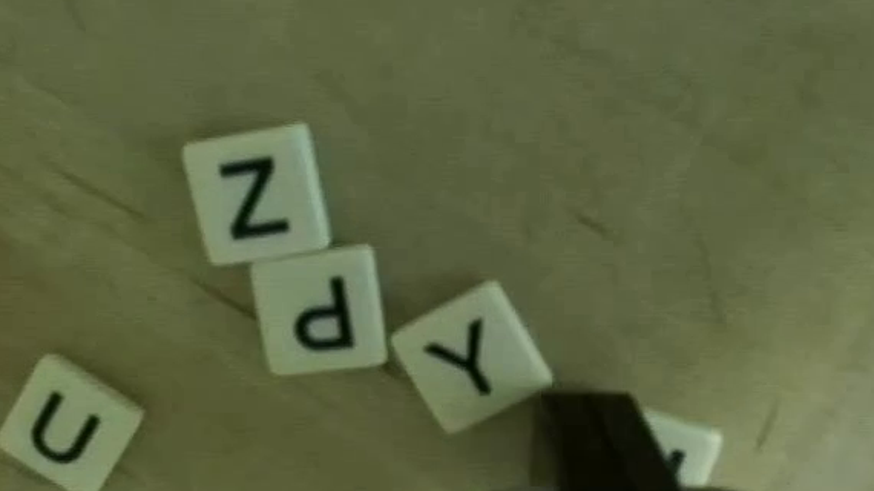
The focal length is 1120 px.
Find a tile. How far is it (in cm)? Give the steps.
Pixel: (71, 425)
Edge pixels: (19, 397), (121, 456)
Span in the image = sqrt((121 - 19)^2 + (456 - 397)^2) = 118 px
Actual span: about 1.9 cm
Depth = focal length * actual span / span in the image = 1120 * 1.9 / 118 = 18.0 cm
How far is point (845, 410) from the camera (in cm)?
17.0
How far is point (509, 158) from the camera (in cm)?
16.2
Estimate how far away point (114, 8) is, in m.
0.16
